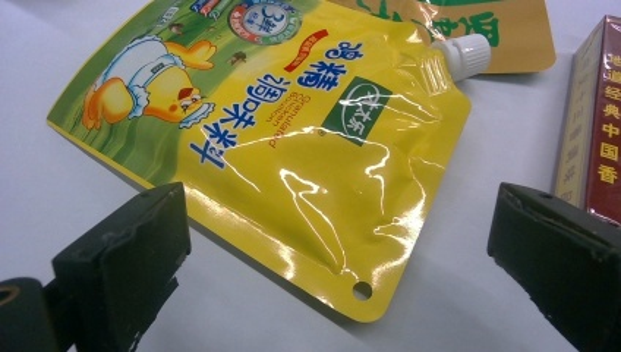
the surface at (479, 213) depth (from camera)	134 mm
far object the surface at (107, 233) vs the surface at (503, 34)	The surface at (503, 34)
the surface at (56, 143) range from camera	174 mm
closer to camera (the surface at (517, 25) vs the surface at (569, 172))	The surface at (569, 172)
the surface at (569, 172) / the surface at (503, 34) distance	93 mm
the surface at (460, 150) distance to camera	151 mm
